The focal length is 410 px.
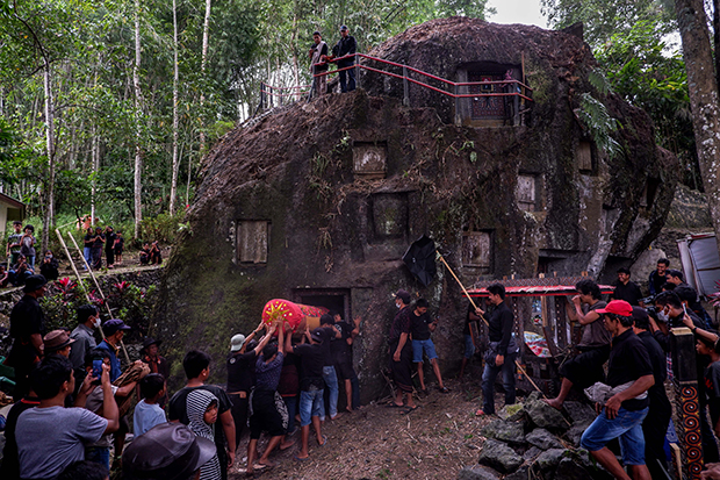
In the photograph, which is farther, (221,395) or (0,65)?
(0,65)

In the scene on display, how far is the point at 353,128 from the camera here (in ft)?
34.2

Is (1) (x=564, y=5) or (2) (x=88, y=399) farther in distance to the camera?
(1) (x=564, y=5)

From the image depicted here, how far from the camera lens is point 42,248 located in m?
13.5

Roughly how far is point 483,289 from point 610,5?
71.5 ft

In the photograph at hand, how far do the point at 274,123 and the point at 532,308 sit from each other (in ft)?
26.6

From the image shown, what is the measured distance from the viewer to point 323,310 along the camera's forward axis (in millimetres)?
9312

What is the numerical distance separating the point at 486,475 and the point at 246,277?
6370 mm

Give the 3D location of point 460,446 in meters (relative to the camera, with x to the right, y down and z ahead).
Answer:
(1.54, 3.17, 6.35)

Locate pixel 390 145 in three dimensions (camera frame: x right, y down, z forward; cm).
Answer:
(78, -239, 1052)

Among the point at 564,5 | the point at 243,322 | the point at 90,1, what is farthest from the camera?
the point at 564,5

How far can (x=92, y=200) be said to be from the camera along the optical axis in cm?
1711

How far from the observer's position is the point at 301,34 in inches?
938

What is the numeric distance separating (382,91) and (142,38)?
1590cm

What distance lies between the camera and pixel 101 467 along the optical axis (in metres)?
3.09

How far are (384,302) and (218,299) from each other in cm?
376

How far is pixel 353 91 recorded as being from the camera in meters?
10.6

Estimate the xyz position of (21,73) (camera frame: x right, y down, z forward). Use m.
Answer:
(-12.11, -5.94, 14.82)

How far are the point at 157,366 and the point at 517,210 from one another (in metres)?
8.94

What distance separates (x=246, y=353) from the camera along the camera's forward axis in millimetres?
6598

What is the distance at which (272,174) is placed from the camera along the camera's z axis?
10016 mm

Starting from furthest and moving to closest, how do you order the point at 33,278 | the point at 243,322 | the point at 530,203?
the point at 530,203 > the point at 243,322 > the point at 33,278
